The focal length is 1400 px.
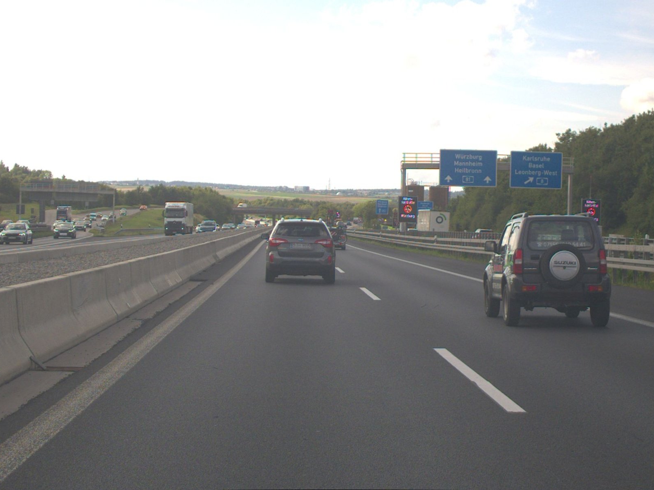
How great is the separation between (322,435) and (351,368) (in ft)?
15.1

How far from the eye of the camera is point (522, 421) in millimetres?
11104

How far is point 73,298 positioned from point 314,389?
5342 mm

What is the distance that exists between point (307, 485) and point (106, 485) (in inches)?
47.7

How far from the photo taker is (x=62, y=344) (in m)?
16.0

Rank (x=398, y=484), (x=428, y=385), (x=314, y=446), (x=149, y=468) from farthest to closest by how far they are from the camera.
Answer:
1. (x=428, y=385)
2. (x=314, y=446)
3. (x=149, y=468)
4. (x=398, y=484)

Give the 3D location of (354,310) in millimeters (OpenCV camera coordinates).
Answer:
(507, 1198, 25560)

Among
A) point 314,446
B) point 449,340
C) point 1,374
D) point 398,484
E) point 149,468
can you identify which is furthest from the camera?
point 449,340

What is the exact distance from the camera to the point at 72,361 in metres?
15.9

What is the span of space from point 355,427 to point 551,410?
6.21 ft

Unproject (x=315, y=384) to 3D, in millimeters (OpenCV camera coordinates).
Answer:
(-107, 1344, 13601)

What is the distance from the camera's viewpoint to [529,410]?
11.9 metres

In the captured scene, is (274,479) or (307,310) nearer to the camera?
(274,479)

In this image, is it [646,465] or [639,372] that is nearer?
[646,465]

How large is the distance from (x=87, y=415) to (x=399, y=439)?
106 inches

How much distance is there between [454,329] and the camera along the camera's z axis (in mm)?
21019

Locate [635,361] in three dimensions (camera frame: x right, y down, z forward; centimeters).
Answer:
(354, 133, 1605)

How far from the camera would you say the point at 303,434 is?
10.3 metres

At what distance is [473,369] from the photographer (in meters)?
15.2

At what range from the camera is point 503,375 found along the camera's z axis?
14799 millimetres

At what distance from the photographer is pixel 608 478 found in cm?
858

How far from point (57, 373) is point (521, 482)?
24.6 ft

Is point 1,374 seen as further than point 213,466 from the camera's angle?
Yes
